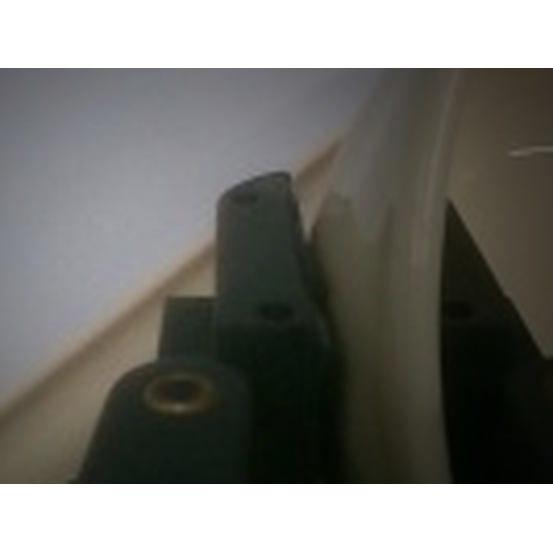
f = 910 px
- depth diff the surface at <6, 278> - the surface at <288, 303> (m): 0.074
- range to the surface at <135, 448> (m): 0.065
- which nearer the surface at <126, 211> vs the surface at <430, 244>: surface at <430, 244>
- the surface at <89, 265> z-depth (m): 0.161
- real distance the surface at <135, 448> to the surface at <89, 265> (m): 0.100
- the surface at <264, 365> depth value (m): 0.077
